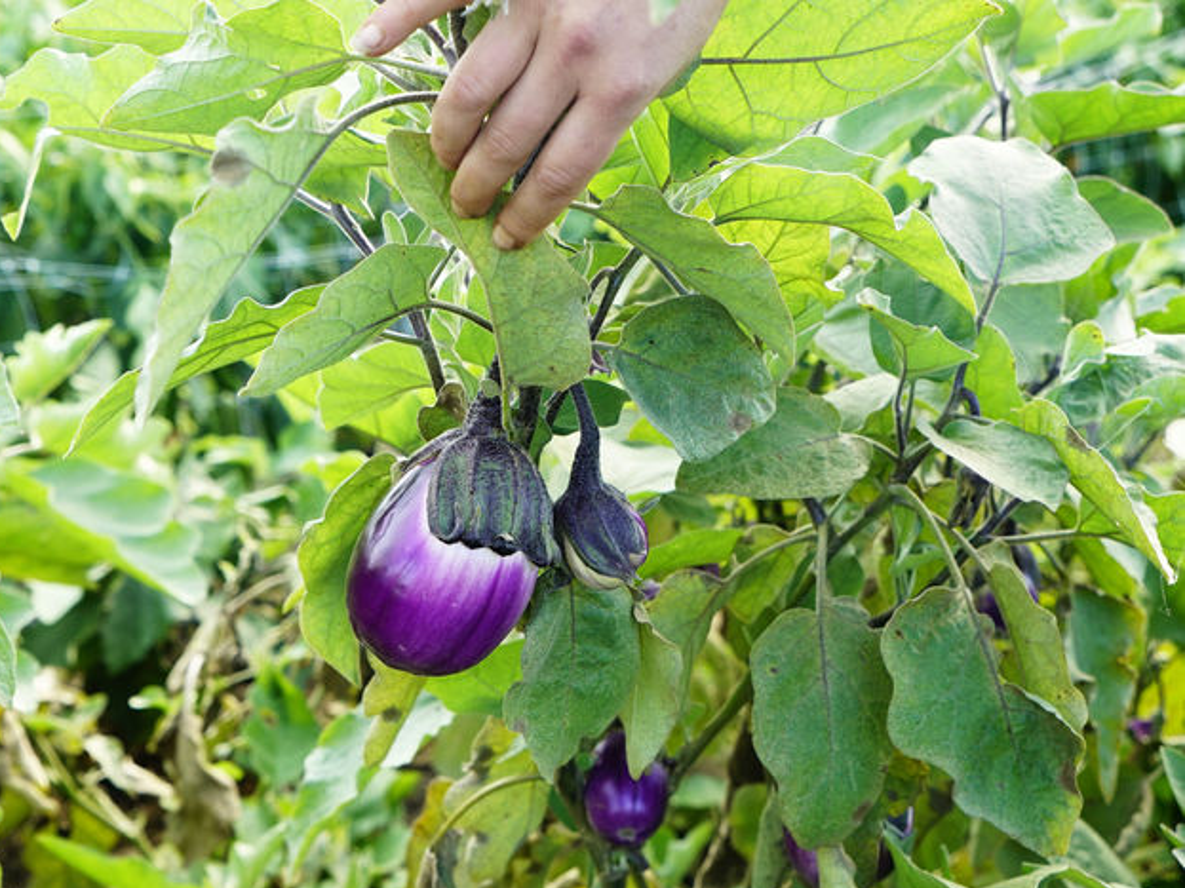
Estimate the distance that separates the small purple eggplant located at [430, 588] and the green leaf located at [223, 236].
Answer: 16.9 centimeters.
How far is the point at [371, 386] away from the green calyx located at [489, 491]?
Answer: 16.2 centimeters.
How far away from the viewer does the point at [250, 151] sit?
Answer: 64.9 centimeters.
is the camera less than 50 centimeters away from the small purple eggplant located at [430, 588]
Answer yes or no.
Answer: No.
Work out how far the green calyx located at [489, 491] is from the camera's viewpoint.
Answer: 73.9 centimeters.
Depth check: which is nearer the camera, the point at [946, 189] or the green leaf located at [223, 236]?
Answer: The green leaf located at [223, 236].
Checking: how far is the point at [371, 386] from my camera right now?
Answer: 88.6 centimeters.
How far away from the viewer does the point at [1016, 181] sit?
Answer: 93.0 centimeters.
